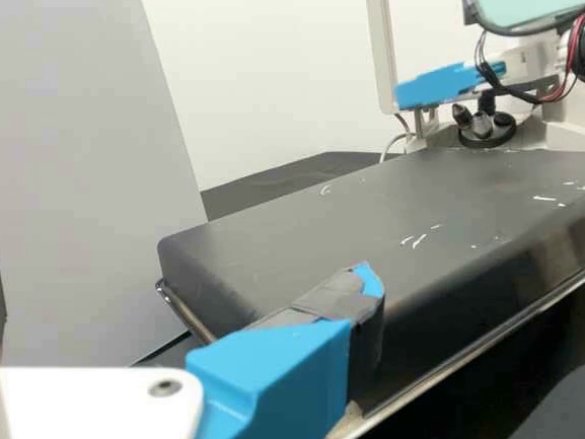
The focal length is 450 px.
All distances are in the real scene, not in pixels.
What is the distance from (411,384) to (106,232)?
1.066 feet

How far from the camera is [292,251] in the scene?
0.34 metres

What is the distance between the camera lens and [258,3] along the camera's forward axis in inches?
52.76

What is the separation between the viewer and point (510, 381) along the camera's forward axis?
32.9 centimetres

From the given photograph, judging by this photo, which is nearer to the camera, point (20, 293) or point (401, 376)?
point (401, 376)

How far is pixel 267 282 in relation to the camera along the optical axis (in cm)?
30.3

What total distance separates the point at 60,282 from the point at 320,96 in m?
1.19

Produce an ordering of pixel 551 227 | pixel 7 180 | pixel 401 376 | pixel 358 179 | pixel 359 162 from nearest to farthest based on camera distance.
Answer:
pixel 401 376
pixel 551 227
pixel 7 180
pixel 358 179
pixel 359 162

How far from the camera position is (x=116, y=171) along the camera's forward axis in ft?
1.45

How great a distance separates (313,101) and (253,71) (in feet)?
0.79

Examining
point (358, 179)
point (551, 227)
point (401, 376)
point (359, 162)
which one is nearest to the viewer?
point (401, 376)

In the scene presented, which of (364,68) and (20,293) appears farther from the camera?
(364,68)

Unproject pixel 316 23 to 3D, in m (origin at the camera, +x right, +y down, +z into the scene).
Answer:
(0.074, -0.589, 1.385)

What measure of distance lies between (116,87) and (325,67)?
107.5cm

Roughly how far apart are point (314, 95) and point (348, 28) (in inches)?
9.30

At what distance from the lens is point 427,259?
0.929 feet

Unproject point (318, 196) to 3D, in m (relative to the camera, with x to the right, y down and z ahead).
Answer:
(0.027, -0.024, 0.468)

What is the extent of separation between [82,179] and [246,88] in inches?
39.18

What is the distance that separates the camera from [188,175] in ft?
1.61

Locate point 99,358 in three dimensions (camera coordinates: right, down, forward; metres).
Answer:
(-0.189, 0.137, 0.450)

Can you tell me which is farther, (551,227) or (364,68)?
(364,68)

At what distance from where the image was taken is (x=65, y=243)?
0.42m

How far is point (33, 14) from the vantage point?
39.2 cm
